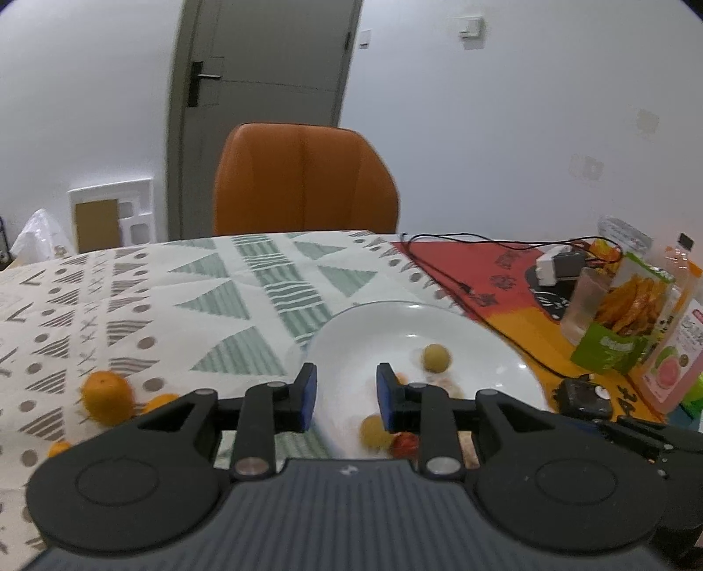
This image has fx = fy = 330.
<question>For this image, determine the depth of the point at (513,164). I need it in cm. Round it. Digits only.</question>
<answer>73</answer>
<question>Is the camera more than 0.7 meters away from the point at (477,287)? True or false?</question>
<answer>false</answer>
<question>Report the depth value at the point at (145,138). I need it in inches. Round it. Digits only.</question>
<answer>44</answer>
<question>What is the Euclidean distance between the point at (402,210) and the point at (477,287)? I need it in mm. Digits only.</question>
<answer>801</answer>
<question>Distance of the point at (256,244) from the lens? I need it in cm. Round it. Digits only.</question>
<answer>43</answer>
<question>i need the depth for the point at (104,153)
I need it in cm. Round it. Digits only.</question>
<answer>106</answer>
